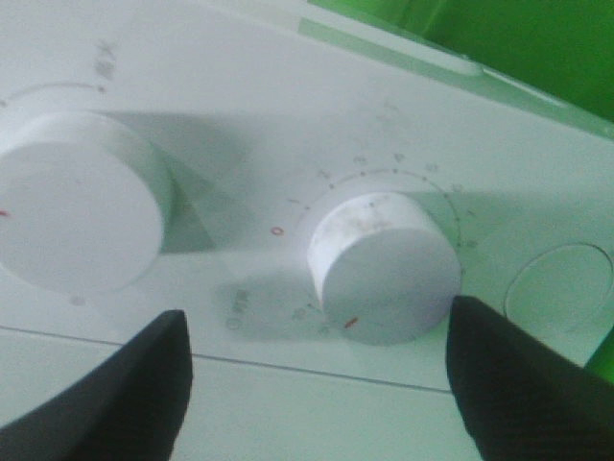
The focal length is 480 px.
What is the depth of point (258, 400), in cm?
15.5
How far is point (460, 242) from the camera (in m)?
0.13
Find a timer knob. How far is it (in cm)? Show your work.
Pixel: (384, 269)
Edge pixels: (335, 208), (425, 332)
Apparent span = √((425 − 335)² + (332 − 208)²) = 153 px
Physical span ≈ 3.9 cm
Distance from the camera = focal length × physical span ÷ apparent span = 480 × 3.9 ÷ 153 = 12.2 cm
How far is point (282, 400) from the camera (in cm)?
15.6
